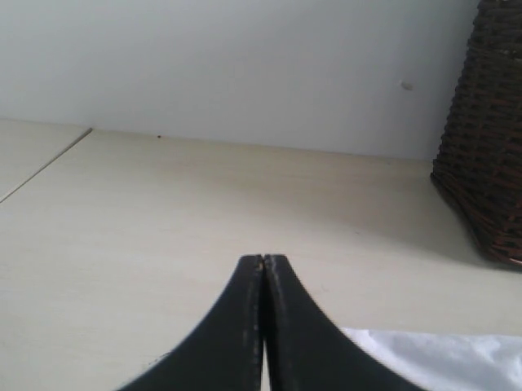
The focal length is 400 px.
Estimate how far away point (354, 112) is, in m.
0.638
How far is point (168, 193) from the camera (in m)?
0.532
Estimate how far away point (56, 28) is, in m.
0.621
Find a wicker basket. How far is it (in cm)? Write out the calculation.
Position in the image: (477, 164)
Endpoints: (476, 17), (476, 242)
Size in the image = 242 − 17 = 225 px
Actual size ≈ 27.4 cm
Depth = focal length × actual size ÷ size in the image = 400 × 27.4 ÷ 225 = 48.7 cm
